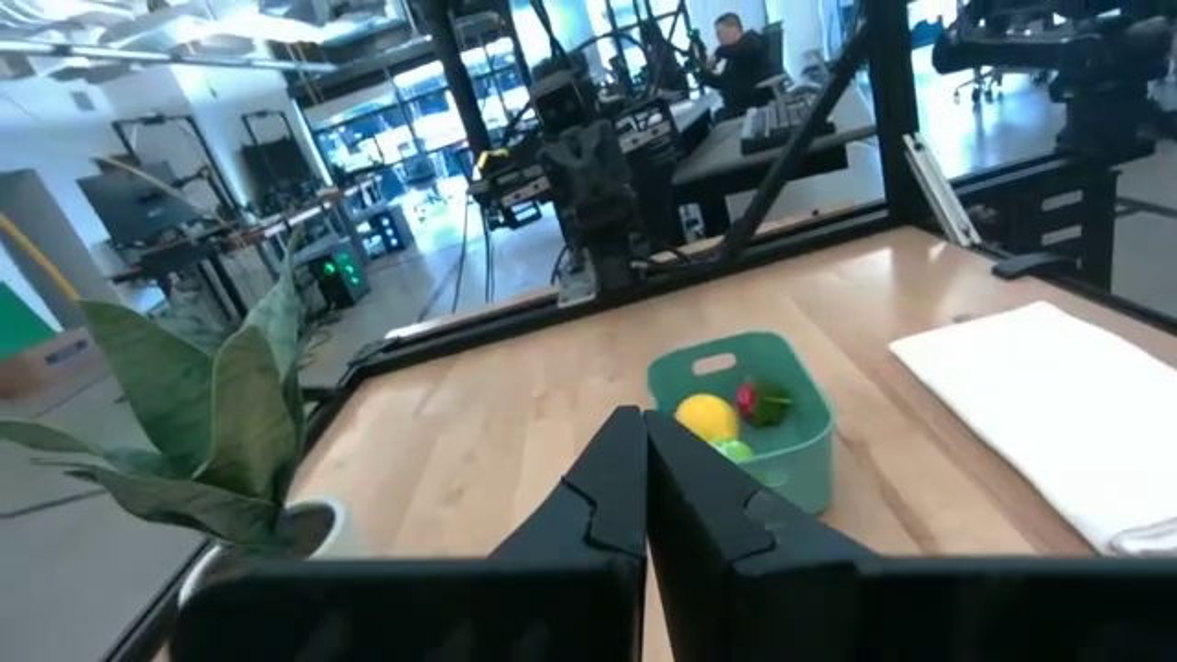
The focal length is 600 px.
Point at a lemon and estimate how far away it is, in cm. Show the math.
Position in the image: (705, 412)
Endpoints: (685, 399), (735, 436)
Size in pixels = sqrt((735 - 685)**2 + (436 - 399)**2) = 62 px
True size ~ 4.2 cm
Depth = focal length * true size / size in pixels = 600 * 4.2 / 62 = 40.6 cm
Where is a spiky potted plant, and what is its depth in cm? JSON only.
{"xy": [186, 370], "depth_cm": 29.0}
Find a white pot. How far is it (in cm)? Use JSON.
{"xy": [341, 543], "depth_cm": 35.3}
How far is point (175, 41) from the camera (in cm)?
468.2
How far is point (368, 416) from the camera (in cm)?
67.5
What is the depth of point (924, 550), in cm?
30.4
